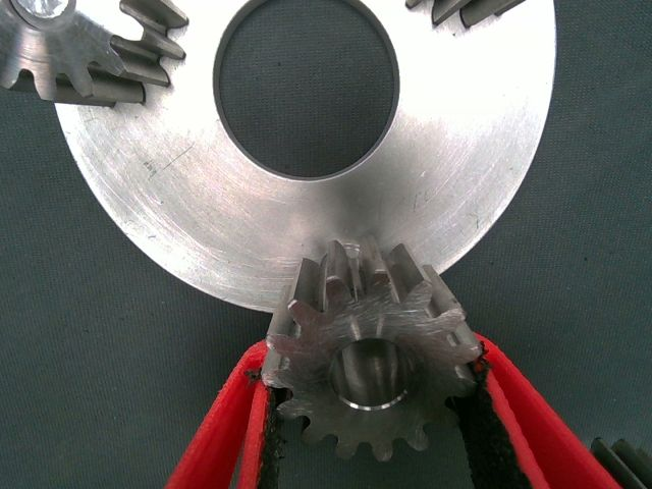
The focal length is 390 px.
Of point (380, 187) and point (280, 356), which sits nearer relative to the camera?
point (280, 356)

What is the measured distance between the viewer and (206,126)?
0.109m

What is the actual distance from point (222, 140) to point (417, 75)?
0.057 meters

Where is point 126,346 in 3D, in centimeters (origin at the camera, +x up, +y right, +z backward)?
(-3.8, -7.3, -13.7)

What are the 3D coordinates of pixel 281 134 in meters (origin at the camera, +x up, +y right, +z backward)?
(0.031, -0.015, -0.117)

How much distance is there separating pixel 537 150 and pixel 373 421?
9.6 centimetres

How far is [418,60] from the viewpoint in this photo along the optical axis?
0.349 ft

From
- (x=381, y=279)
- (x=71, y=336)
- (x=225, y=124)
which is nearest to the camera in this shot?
(x=381, y=279)

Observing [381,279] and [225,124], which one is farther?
[225,124]

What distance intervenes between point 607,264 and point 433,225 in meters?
0.069

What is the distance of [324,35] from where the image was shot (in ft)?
0.359

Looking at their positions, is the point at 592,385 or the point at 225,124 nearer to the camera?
the point at 225,124

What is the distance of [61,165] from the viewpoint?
0.118m

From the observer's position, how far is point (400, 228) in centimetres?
12.0

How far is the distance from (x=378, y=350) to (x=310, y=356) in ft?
0.052

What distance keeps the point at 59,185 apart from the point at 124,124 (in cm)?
3.3

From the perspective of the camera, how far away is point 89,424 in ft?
0.481

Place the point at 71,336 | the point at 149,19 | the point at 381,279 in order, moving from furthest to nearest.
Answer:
the point at 71,336, the point at 149,19, the point at 381,279

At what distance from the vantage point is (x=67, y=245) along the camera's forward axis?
125mm

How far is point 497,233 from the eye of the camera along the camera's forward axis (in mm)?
130

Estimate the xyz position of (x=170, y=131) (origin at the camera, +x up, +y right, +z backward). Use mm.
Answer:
(30, -45, -109)

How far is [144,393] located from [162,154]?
0.090 m

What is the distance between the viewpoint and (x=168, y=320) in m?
0.134
